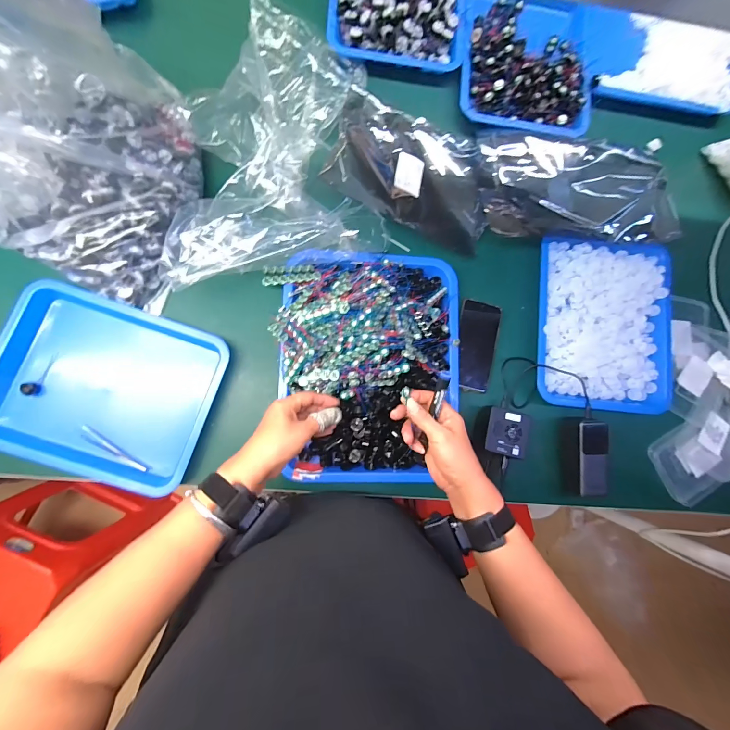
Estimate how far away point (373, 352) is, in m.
0.489
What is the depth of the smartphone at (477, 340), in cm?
60.8
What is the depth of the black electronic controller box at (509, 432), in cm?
55.2
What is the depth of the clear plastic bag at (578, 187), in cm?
59.5
